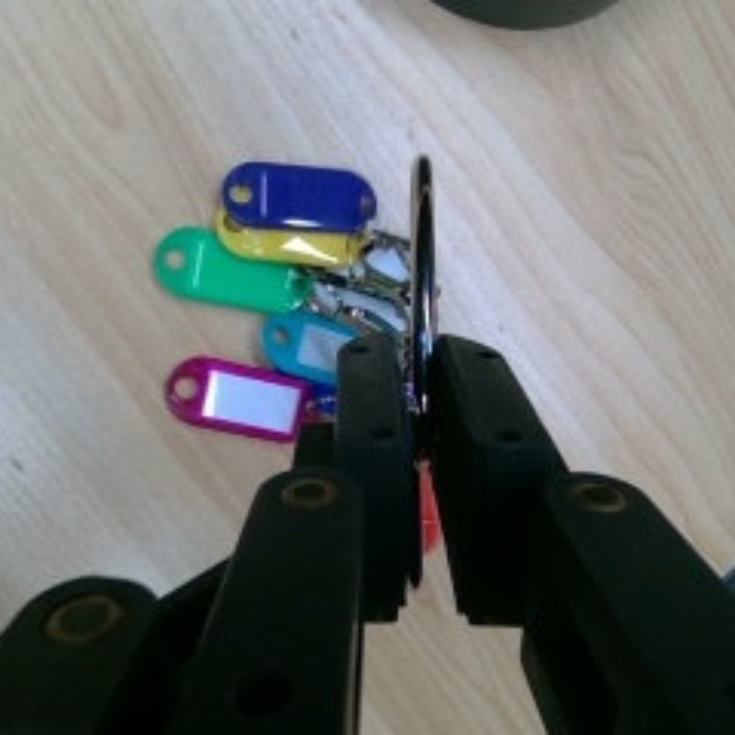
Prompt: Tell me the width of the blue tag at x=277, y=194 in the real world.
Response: 1.9 cm.

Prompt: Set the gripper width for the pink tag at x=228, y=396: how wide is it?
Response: 2.0 cm.

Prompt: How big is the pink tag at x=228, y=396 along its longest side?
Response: 4.2 cm.

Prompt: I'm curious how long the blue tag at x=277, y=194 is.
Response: 4.8 cm.

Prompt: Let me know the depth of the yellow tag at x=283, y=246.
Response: 20.3 cm.

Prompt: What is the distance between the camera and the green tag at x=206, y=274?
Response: 20.2 cm.

